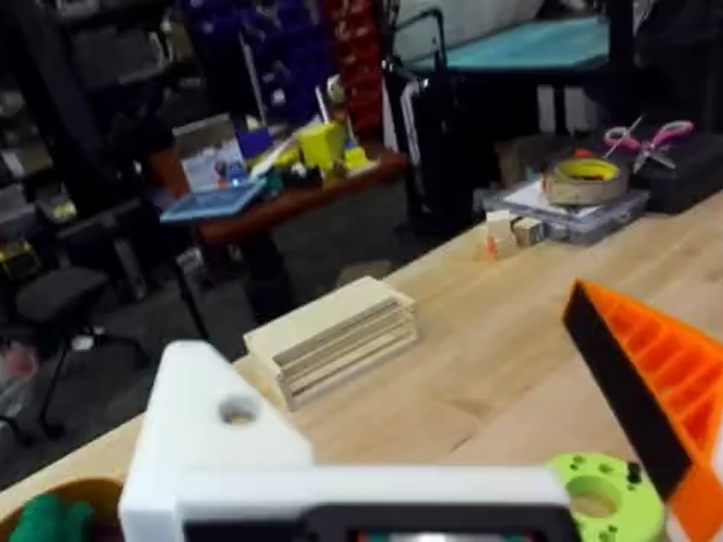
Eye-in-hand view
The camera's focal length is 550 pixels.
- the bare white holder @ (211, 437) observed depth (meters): 0.14
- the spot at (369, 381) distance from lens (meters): 0.61
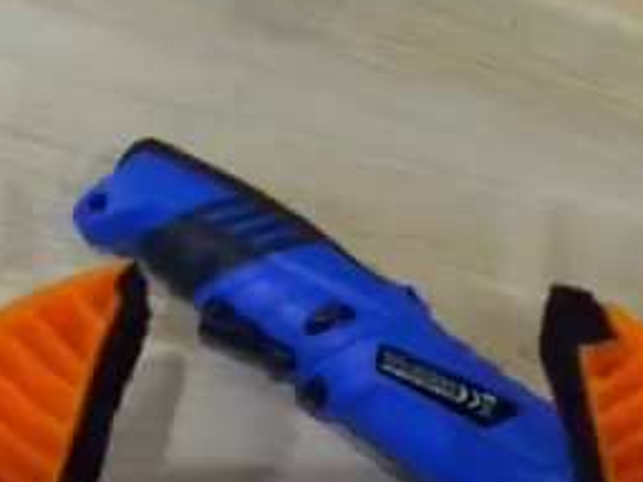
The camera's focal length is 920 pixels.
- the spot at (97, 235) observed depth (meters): 0.31
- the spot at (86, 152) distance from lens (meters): 0.34
